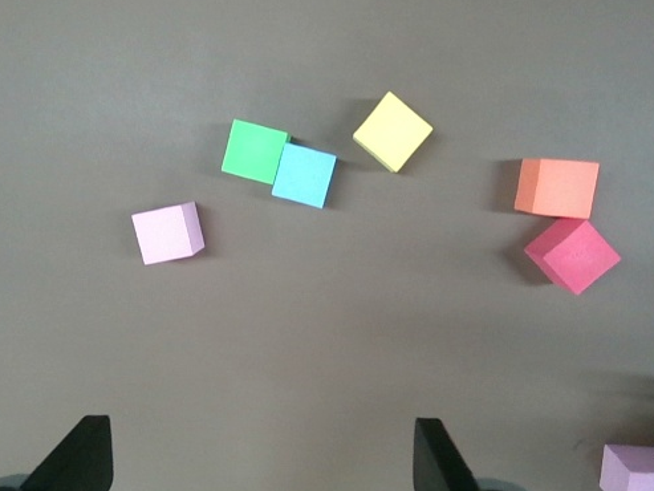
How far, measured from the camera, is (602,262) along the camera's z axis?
0.58 m

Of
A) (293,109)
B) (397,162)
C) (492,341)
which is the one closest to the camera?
(397,162)

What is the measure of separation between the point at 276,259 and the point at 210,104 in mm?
208

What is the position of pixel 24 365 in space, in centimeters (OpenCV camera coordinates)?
(-41.8, 16.6, 67.8)

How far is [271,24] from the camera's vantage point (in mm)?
608

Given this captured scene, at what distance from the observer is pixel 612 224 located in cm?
63.7

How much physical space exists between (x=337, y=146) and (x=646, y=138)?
0.36 meters

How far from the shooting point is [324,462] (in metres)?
0.69

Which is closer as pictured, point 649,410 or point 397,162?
point 397,162

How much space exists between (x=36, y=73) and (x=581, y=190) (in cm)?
65.8

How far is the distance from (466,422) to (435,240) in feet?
0.80

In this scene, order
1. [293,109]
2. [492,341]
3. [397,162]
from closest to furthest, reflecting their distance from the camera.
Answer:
[397,162] → [293,109] → [492,341]

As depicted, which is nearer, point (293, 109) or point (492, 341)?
point (293, 109)

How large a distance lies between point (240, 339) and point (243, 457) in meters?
0.17

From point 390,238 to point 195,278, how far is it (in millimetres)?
254

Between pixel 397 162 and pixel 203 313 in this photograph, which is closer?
pixel 397 162

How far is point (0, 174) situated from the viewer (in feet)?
2.10

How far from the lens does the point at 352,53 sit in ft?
2.00

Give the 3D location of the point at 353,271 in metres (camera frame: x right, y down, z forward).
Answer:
(0.032, 0.033, 0.651)

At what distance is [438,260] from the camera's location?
647mm

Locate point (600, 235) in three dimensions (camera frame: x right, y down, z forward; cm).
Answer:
(29.8, -1.1, 58.0)

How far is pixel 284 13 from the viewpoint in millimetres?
606

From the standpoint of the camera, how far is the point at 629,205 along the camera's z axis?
0.63 meters
